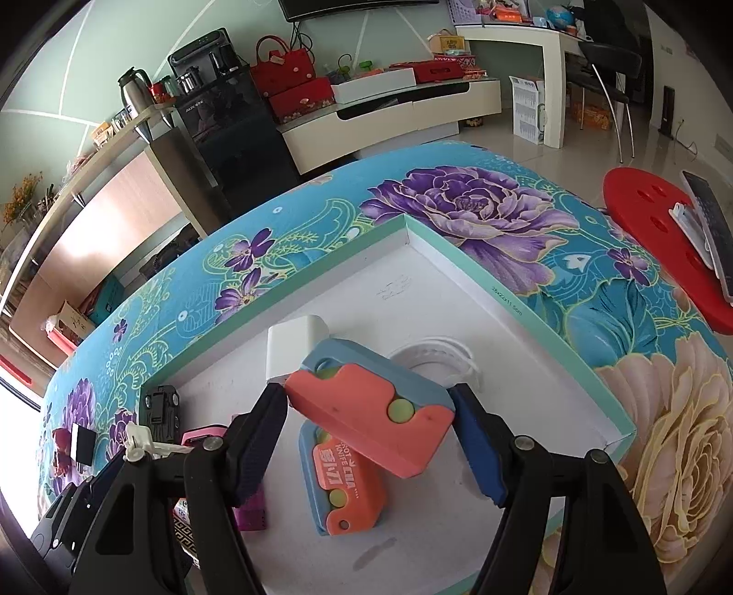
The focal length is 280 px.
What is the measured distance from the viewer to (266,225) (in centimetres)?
31.7

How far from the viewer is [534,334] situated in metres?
0.15

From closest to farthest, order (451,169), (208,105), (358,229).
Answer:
(358,229)
(451,169)
(208,105)

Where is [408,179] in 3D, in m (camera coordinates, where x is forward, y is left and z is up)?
(0.299, -0.051, 0.158)

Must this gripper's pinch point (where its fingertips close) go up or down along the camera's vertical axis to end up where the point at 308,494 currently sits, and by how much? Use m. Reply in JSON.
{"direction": "down", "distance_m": 0.063}

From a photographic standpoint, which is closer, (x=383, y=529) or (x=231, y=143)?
(x=383, y=529)

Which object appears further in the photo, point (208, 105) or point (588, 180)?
point (588, 180)

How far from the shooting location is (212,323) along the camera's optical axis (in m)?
0.25

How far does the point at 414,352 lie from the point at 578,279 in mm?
144

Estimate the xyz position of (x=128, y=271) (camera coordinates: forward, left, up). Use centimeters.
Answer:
(128.3, 148.3, 27.4)

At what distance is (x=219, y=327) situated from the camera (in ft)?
0.68

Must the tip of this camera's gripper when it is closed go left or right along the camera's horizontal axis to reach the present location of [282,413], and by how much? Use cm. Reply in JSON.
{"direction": "left", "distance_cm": 3.4}

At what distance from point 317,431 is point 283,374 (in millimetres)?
42

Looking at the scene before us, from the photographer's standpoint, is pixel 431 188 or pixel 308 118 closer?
pixel 431 188

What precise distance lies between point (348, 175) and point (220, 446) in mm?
350

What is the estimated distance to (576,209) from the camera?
0.698 ft

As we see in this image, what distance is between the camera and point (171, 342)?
25.6cm

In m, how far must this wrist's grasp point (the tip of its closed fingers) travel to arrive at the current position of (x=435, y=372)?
0.06

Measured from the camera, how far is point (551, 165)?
101.6 centimetres

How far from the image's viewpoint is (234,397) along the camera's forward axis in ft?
0.64

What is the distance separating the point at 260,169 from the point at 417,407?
48.51 inches

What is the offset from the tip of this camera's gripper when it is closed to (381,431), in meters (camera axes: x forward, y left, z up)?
(-0.031, -0.005, -0.007)

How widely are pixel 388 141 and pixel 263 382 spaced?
1.41m

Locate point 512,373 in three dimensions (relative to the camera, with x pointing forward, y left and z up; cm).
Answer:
(15.2, -9.0, -3.6)

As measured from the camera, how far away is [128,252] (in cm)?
107.9

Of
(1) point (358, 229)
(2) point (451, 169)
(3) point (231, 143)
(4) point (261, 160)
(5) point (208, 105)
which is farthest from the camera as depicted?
(4) point (261, 160)

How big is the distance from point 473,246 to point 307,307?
14.8cm
